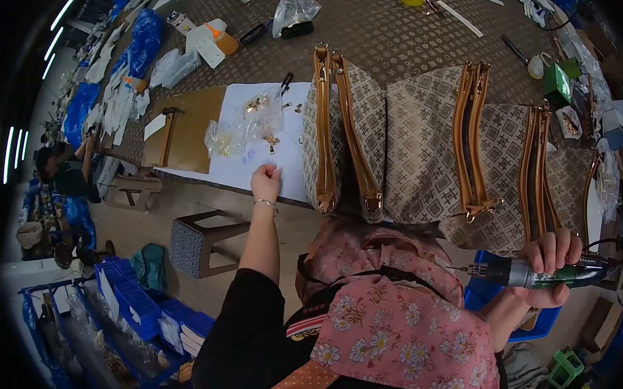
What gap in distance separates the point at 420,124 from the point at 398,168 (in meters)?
0.11

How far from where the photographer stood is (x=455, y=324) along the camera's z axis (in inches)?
6.39

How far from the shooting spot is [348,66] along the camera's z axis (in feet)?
1.15

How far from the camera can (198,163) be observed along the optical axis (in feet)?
2.14

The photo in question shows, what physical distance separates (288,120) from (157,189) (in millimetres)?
1793

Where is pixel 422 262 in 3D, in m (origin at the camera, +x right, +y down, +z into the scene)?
(0.188, 0.116, 0.323)

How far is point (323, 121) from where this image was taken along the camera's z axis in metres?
0.38

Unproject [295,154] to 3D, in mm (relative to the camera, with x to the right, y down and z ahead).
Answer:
(-44, -108, 573)

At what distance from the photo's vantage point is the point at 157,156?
2.292 feet

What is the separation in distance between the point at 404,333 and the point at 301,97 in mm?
602

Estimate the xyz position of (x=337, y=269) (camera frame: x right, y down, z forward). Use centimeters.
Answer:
(4.6, 13.6, 37.7)

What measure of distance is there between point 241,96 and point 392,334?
0.70m

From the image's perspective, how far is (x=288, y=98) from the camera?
23.13 inches

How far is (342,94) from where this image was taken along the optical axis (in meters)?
0.37

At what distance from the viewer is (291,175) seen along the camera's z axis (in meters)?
0.58

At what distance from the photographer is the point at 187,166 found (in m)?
0.67
